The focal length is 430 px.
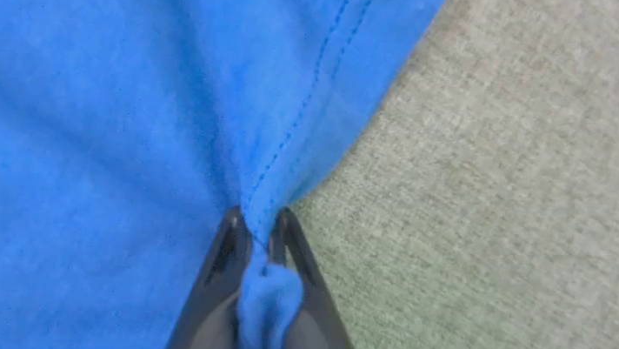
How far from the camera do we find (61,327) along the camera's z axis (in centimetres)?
9.4

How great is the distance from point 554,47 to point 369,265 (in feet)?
0.264

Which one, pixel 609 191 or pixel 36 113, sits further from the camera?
pixel 609 191

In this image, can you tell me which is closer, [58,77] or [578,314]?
[58,77]

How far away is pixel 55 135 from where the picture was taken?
0.095 m

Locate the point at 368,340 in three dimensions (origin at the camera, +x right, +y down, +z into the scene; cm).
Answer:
(1.4, 4.2, 11.1)

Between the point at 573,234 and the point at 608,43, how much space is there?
56 millimetres

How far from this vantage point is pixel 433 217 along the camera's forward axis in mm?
116

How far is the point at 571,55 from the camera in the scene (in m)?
0.127

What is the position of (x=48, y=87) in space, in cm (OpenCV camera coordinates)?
(-6.2, -2.1, 9.6)

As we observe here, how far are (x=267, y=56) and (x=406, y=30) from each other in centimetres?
3.7

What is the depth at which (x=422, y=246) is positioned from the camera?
0.115 metres

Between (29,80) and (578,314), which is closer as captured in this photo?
(29,80)

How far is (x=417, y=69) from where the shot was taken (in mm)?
116

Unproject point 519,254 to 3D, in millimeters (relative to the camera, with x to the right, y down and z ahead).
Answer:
(55, 21, 121)

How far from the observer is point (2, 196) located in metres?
0.092

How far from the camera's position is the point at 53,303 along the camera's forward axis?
94 millimetres

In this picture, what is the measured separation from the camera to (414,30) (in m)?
0.113

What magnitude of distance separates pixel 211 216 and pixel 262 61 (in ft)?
0.128

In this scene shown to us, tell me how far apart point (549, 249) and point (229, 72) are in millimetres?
97
